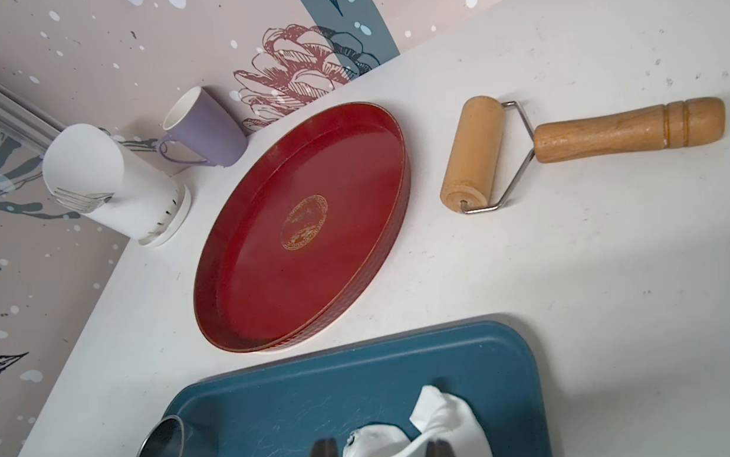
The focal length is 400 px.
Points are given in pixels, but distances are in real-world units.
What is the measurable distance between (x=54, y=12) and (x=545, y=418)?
0.775m

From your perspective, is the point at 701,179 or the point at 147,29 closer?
the point at 701,179

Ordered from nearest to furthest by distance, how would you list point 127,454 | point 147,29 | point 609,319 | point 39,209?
point 609,319
point 127,454
point 147,29
point 39,209

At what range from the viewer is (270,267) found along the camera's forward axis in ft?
1.531

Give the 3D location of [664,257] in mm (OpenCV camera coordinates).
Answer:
(185, 16, 228)

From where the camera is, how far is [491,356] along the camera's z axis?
0.849 ft

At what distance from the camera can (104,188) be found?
0.631 meters

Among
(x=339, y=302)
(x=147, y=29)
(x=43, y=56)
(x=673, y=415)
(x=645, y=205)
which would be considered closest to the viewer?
(x=673, y=415)

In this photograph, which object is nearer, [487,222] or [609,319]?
[609,319]

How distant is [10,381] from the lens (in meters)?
0.673

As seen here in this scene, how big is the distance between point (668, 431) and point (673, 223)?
0.117 m

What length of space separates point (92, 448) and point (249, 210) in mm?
320

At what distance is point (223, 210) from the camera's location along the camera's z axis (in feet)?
1.829

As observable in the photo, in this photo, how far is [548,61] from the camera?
0.373 meters

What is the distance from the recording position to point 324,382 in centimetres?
33.1

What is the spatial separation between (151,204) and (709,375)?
696mm

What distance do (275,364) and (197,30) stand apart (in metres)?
0.475

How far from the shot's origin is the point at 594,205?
0.272 meters

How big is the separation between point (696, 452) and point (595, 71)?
0.280 m

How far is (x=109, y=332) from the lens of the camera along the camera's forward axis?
637 mm

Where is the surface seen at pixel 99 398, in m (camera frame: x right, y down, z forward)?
(-0.344, 0.208, 0.552)

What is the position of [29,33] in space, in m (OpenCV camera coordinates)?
(-0.496, -0.270, 0.645)
